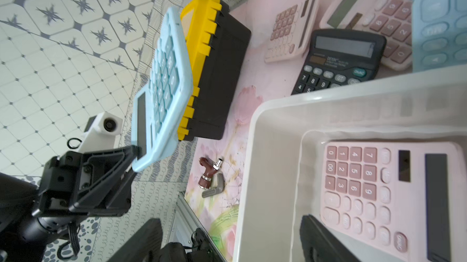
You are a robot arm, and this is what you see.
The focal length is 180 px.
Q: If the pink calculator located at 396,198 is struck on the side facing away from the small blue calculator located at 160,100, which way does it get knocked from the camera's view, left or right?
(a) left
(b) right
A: (a)
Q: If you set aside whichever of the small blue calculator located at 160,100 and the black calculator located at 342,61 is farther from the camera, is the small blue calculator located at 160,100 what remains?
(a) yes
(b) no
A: (a)
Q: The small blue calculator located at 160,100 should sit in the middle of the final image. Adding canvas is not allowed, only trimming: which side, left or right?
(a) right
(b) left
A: (a)
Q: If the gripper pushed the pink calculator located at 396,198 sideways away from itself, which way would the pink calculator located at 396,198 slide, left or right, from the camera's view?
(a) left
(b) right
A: (b)
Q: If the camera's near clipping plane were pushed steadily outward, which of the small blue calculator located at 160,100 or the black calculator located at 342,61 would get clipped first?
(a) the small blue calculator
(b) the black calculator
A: (a)
